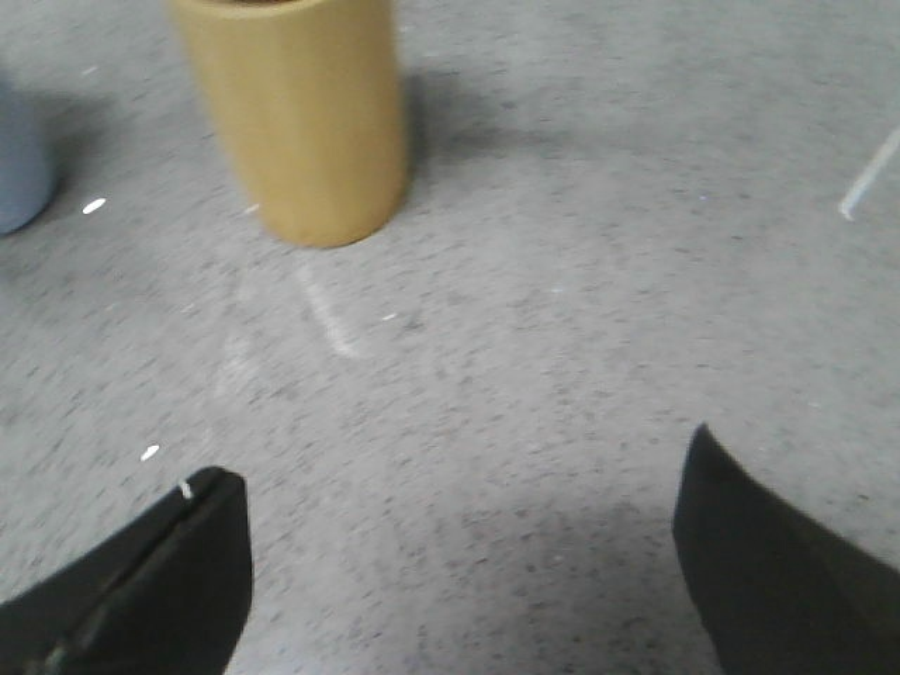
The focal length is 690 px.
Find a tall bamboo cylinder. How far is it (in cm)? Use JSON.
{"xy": [298, 80], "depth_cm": 23.7}
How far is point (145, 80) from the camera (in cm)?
38.3
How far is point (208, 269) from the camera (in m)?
0.328
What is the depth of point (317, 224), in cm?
30.9
